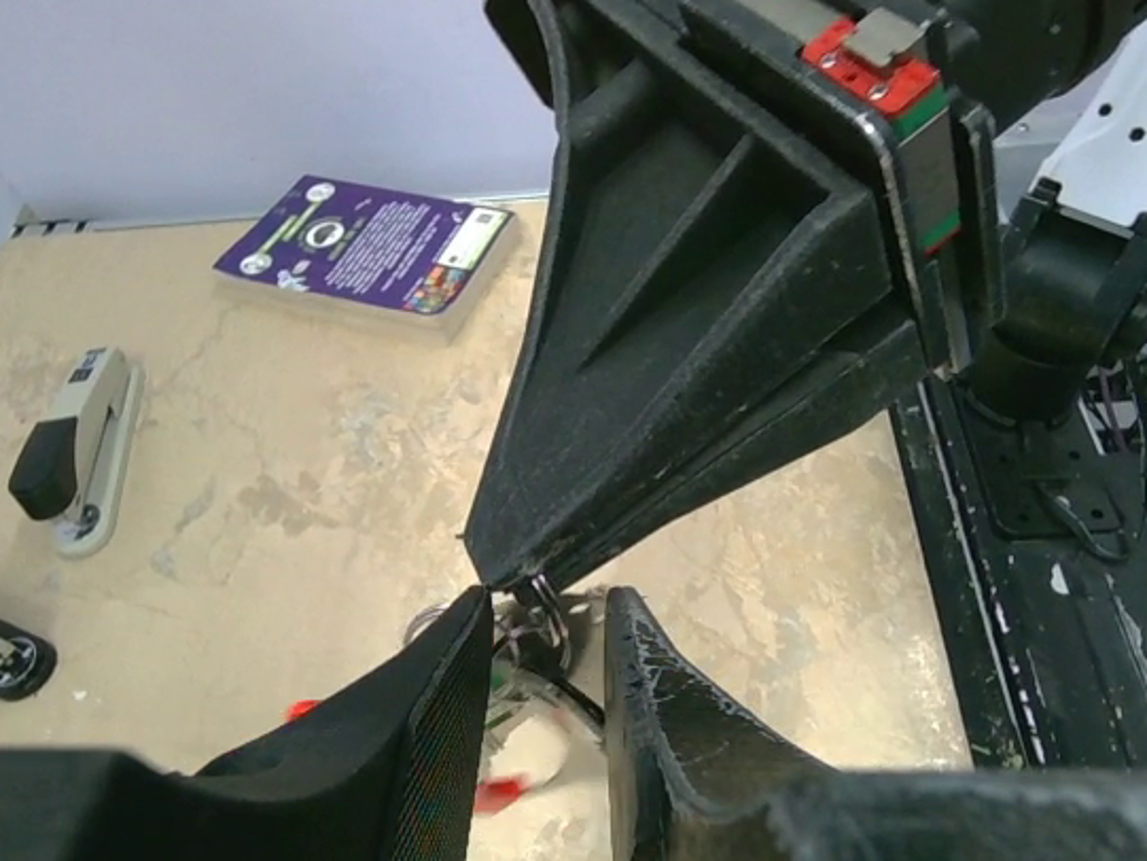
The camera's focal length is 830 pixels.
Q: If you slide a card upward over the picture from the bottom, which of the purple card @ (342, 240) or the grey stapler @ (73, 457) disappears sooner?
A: the grey stapler
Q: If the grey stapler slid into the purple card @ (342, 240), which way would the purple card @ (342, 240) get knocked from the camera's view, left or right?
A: right
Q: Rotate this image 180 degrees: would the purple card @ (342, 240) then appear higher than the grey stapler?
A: no
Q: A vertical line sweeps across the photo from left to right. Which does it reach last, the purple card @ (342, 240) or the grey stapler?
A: the purple card
